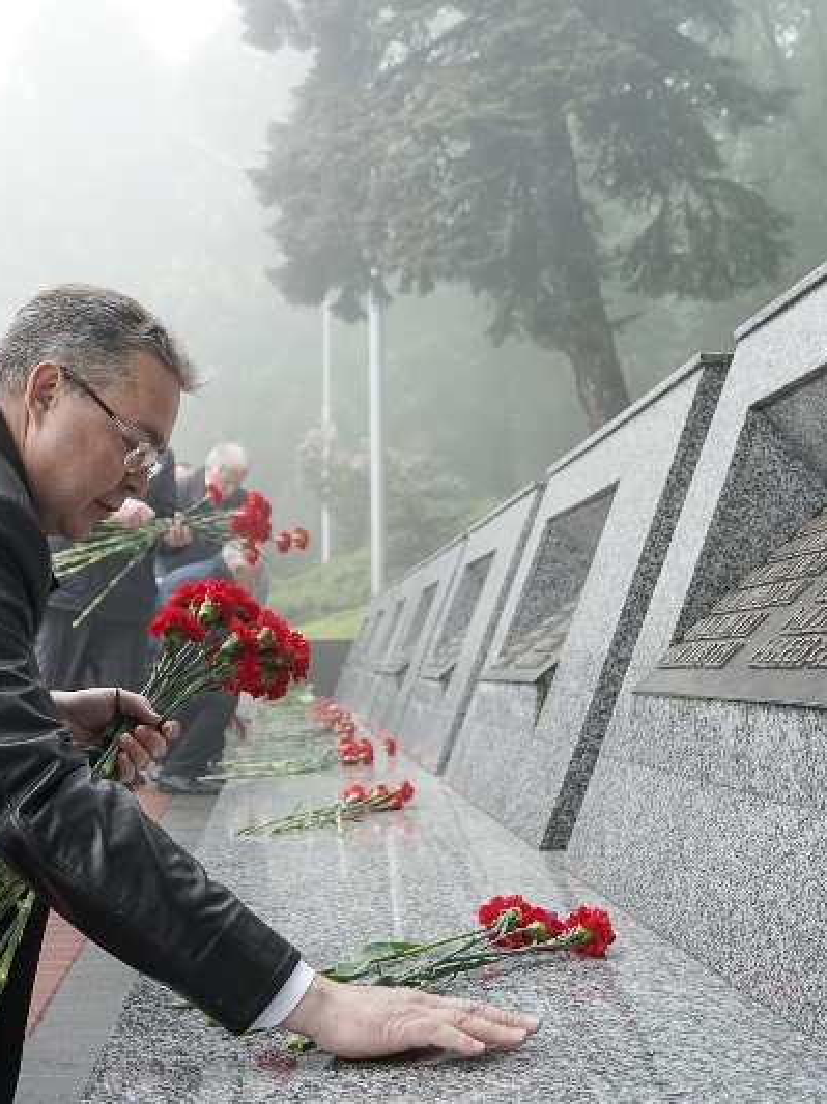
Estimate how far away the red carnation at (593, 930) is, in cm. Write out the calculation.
Edge pixels: (591, 906), (591, 957)
Actual span: about 9.0 cm
Span in pixels = 957 - 906 = 51 px
Focal length: about 1500 px
Distance from the camera = focal length * actual span / span in pixels = 1500 * 9.0 / 51 = 264.7 cm
